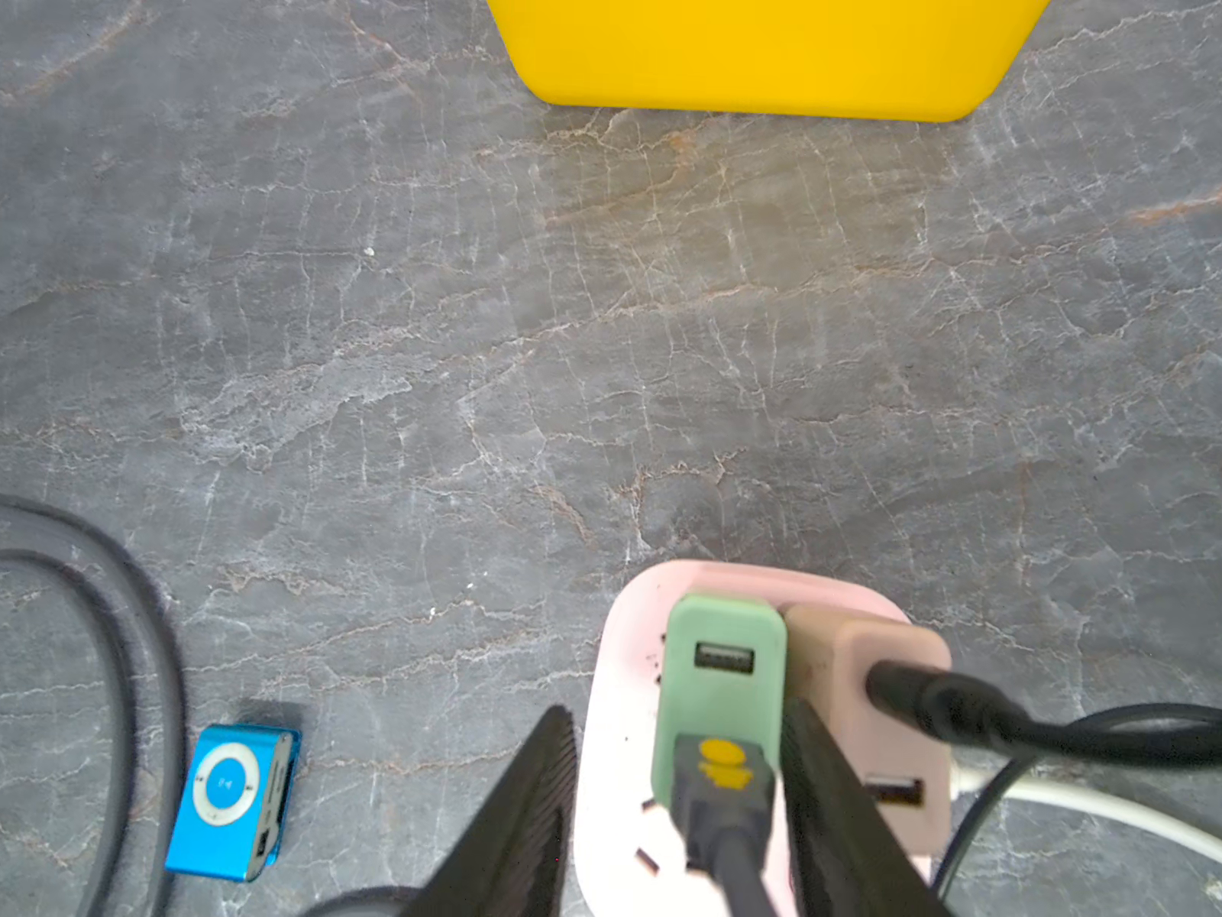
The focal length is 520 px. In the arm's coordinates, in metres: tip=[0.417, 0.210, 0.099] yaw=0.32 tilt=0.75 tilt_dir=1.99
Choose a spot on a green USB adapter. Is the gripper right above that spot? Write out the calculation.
Green USB adapter: at (719, 683)
Going straight down, the gripper lands at: (671, 740)
Error right in the image ≈ 0.009 m
Error up in the image ≈ 0.010 m
Image right, in the arm's axes = (cos(yaw), sin(yaw)) = (cos(0.32), sin(0.32)) = (0.949, 0.315)
Image up, in the arm's axes = (-sin(yaw), cos(yaw)) = (-0.315, 0.949)
Move = error right × image right + error up × image up = 0.009 × (0.949, 0.315) + 0.010 × (-0.315, 0.949) = (0.005, 0.012) m
Target = tip + move = (0.417, 0.210) + (0.005, 0.012) = (0.422, 0.222) m
Length of the move = √(0.005² + 0.012²) = 0.013 m
Lined up (within 0.02 m)? 0.013 < 0.02, so yes
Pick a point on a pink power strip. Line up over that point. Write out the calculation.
Pink power strip: at (614, 795)
Going straight down, the gripper lands at: (671, 740)
Error right in the image ≈ -0.021 m
Error up in the image ≈ -0.024 m
Image right, in the arm's axes = (cos(yaw), sin(yaw)) = (cos(0.32), sin(0.32)) = (0.949, 0.315)
Image up, in the arm's axes = (-sin(yaw), cos(yaw)) = (-0.315, 0.949)
Move = error right × image right + error up × image up = -0.021 × (0.949, 0.315) + (-0.024) × (-0.315, 0.949) = (-0.012, -0.029) m
Target = tip + move = (0.417, 0.210) + (-0.012, -0.029) = (0.405, 0.181) m
Length of the move = √((-0.012)² + (-0.029)²) = 0.031 m
Lined up to begin with (within 0.02 m)? 0.031 ≥ 0.02, so no
